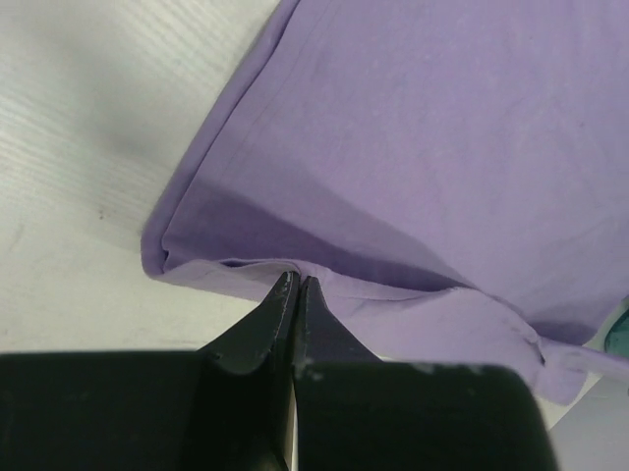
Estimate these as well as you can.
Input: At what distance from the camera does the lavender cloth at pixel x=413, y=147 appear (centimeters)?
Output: Approximately 25.8 cm.
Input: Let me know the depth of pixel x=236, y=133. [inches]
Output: 7.9 in from the camera.
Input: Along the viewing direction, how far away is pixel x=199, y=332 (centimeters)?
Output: The camera is 25.7 cm from pixel x=199, y=332.
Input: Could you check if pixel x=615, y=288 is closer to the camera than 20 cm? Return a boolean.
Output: false
